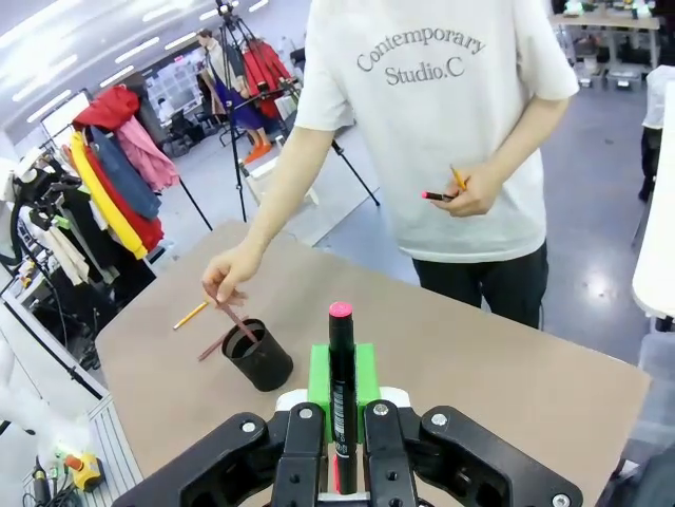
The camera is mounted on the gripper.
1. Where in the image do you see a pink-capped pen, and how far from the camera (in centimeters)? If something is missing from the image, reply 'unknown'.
(340, 370), 13.8 cm
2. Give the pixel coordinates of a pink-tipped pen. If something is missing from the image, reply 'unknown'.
(340, 333)
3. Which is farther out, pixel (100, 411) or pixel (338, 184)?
pixel (338, 184)
